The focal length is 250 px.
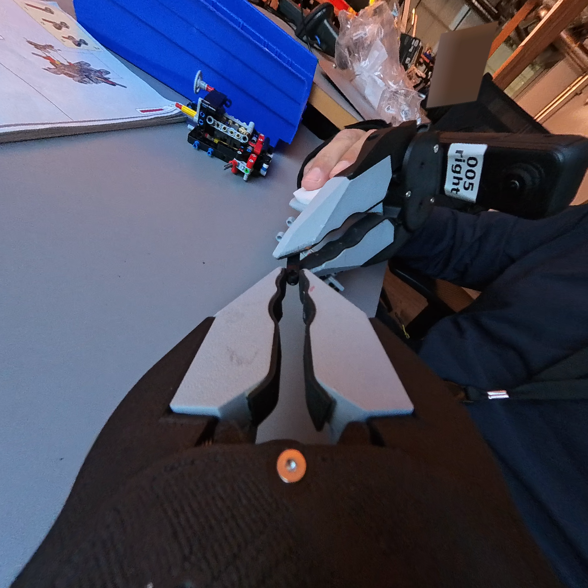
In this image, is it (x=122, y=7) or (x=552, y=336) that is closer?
(x=552, y=336)

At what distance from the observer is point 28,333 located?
0.422 feet

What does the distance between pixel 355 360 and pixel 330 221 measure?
99mm

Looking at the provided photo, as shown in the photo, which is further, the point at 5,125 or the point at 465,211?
the point at 465,211

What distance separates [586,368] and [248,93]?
460 millimetres

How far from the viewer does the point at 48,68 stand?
234 mm

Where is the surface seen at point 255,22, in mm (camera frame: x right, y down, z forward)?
(-64, -450, 410)

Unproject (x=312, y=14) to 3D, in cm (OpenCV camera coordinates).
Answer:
(4.7, -70.4, 62.1)

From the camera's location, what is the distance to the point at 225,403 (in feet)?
0.215

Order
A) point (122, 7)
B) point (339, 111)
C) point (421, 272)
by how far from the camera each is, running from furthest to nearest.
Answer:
point (339, 111) > point (421, 272) > point (122, 7)

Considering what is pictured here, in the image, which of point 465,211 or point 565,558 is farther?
point 465,211

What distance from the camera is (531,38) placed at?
7.870 feet

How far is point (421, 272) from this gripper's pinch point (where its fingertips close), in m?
0.373

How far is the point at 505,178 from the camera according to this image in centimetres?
16.1

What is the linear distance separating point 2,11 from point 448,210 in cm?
55.8

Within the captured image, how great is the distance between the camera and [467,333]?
29.7cm

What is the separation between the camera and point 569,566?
0.167 metres

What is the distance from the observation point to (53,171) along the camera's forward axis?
7.31 inches

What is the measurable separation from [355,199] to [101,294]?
0.172 m

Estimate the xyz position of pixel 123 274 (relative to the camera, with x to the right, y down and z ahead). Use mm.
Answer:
(-117, -13, 169)

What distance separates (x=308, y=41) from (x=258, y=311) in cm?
88.1

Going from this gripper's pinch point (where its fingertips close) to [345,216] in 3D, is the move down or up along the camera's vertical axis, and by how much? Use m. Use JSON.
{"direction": "up", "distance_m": 0.034}

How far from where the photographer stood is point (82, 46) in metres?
0.280

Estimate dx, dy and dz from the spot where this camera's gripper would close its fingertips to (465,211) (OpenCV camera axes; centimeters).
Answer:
(62.1, -28.2, 73.9)

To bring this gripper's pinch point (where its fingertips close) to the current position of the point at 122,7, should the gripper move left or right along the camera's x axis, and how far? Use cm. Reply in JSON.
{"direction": "left", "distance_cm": 19.3}

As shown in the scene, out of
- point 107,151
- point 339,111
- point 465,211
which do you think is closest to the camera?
point 107,151

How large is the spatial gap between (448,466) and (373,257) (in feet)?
0.510
